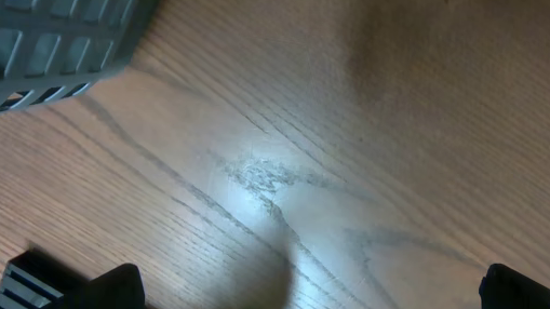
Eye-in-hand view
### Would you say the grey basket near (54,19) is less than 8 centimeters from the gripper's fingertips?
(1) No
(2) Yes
1

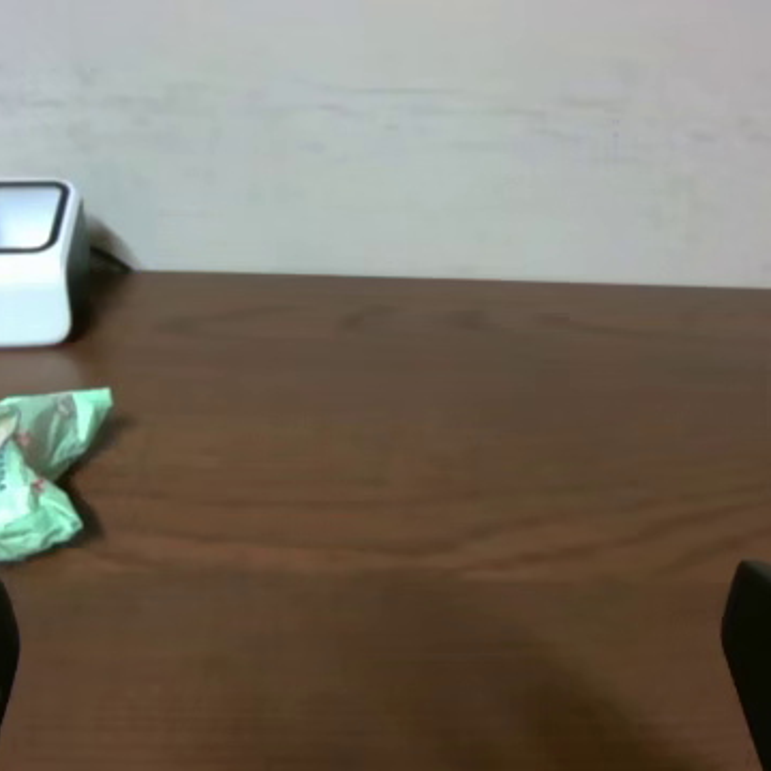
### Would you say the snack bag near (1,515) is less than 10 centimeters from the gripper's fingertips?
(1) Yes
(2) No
2

